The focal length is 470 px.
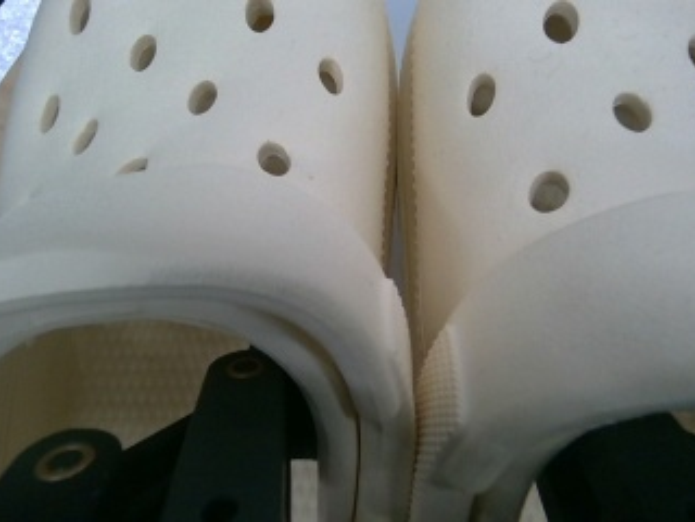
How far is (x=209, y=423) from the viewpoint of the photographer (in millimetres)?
62

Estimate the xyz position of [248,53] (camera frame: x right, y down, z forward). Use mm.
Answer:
(-18, -38, 86)

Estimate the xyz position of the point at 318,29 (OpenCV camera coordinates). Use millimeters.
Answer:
(-6, -44, 90)

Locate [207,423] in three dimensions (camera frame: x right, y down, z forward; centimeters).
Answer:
(-1.8, 2.1, 6.2)

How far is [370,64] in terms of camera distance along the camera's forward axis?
0.320 feet

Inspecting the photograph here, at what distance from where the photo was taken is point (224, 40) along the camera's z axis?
0.285 feet

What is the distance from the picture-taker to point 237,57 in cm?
8.5

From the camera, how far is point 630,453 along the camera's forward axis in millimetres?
54

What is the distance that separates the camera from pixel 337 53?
9.1 cm

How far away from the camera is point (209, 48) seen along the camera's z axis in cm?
8.6

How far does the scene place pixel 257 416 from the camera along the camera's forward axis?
0.063 m

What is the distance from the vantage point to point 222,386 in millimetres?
69
